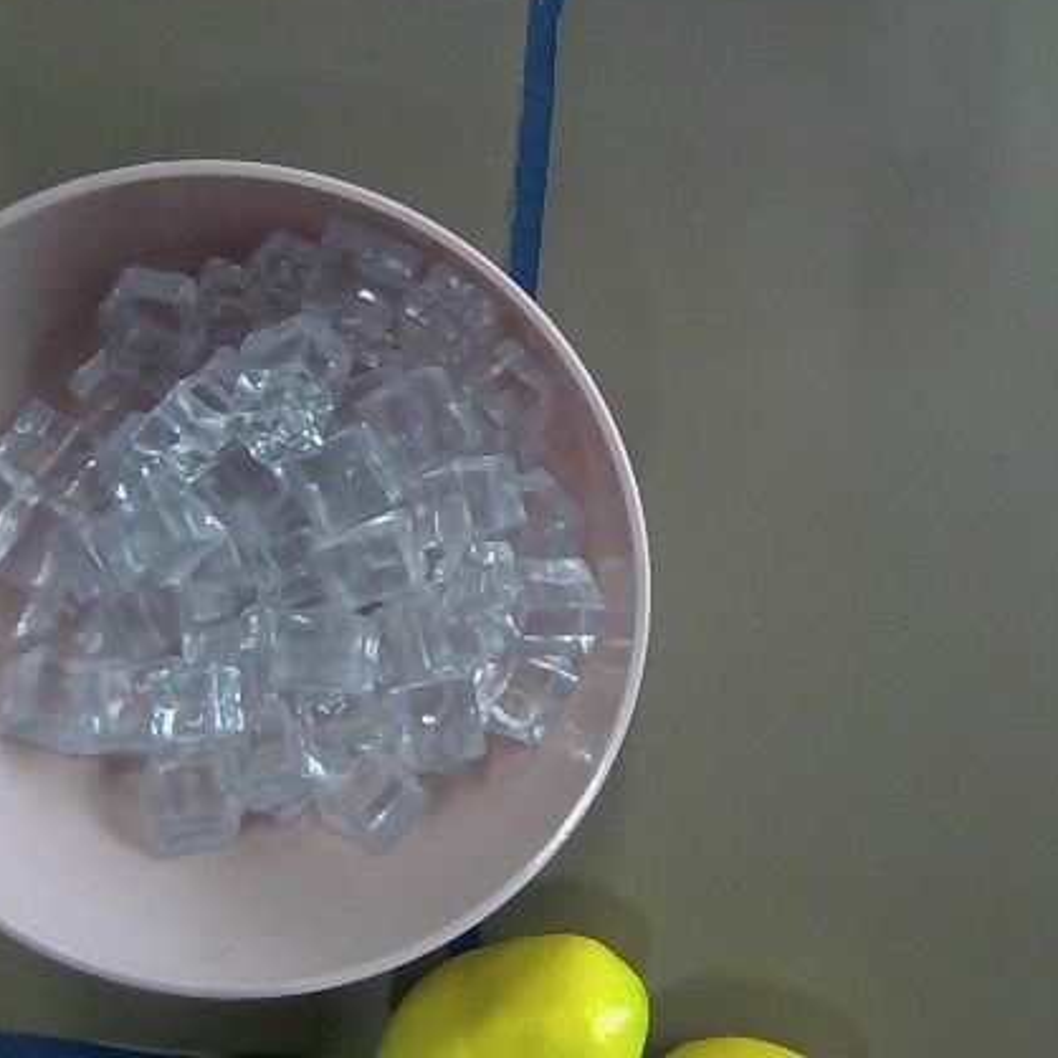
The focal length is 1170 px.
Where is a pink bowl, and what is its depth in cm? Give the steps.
Pixel: (26, 831)
Edges: (231, 163), (231, 995)
Span in pixels = 995 - 163 = 832 px
Actual span ≈ 19.9 cm
Depth = focal length × actual span / span in pixels = 1170 × 19.9 / 832 = 28.0 cm
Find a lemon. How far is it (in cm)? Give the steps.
Pixel: (532, 995)
Edges: (406, 995), (646, 995)
Span in pixels = 646 - 406 = 240 px
Actual span ≈ 7.4 cm
Depth = focal length × actual span / span in pixels = 1170 × 7.4 / 240 = 36.1 cm
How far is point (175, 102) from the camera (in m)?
0.357
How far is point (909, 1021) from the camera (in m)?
0.392
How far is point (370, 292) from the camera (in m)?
0.304
